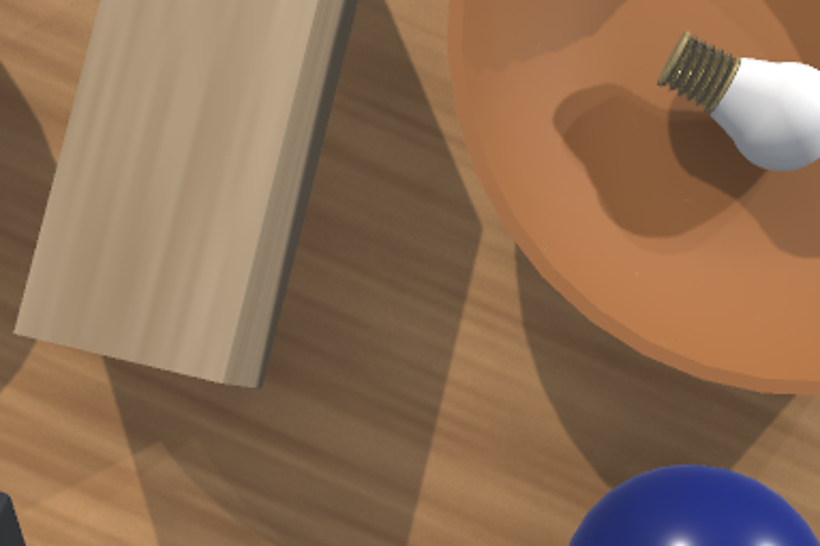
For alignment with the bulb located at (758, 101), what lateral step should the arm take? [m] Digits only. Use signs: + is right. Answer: 0.070
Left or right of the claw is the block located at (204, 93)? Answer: left
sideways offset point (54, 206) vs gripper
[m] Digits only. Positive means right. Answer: -0.071
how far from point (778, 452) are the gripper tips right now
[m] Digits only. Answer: 0.151
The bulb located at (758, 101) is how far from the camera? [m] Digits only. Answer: 0.228
